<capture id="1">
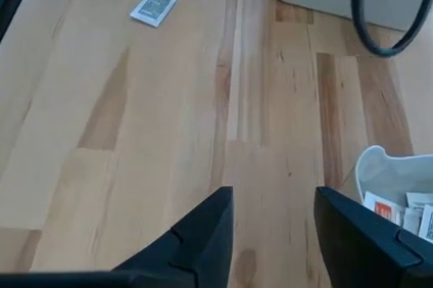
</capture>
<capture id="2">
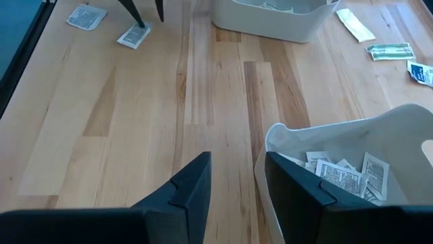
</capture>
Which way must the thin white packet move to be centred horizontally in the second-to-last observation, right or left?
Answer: right
